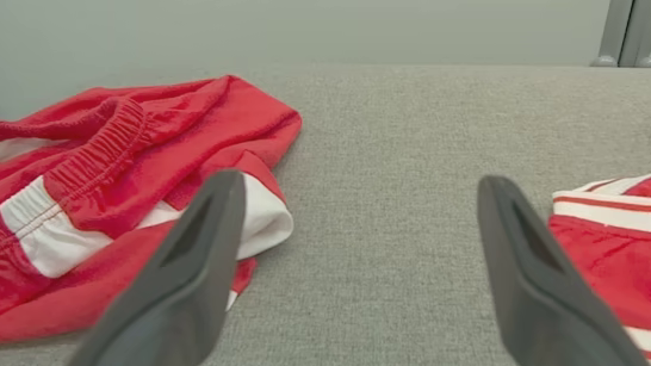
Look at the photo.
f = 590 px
Measured from the camera, the surface at [627, 249] is 26.4 centimeters away.
In camera coordinates, the surface at [377, 223] has a depth of 30.2 centimeters.
Given the surface at [239, 339] and the surface at [273, 121], the farther one from the lens is the surface at [273, 121].
The surface at [152, 150] lies at roughly 30.5 centimeters from the camera.
